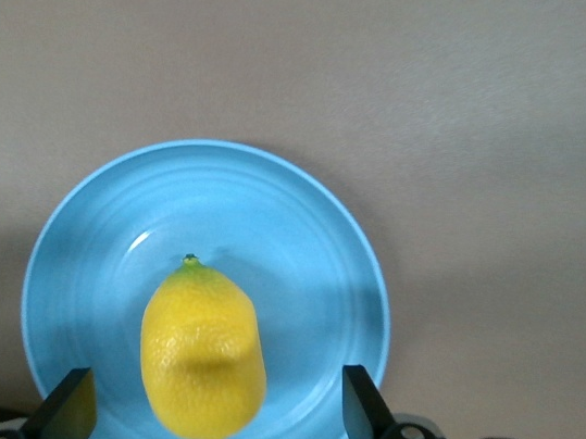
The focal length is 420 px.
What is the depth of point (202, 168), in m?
0.222
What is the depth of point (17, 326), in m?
0.256
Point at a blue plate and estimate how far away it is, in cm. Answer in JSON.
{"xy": [309, 239], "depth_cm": 22.4}
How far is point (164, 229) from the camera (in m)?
0.233
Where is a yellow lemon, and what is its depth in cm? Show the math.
Location: (202, 351)
Endpoints: (141, 359), (260, 341)
Size in pixels = √((260 − 141)² + (359 − 341)²) = 120 px
Physical size ≈ 5.6 cm
Distance = focal length × physical size / size in pixels = 420 × 5.6 / 120 = 19.6 cm
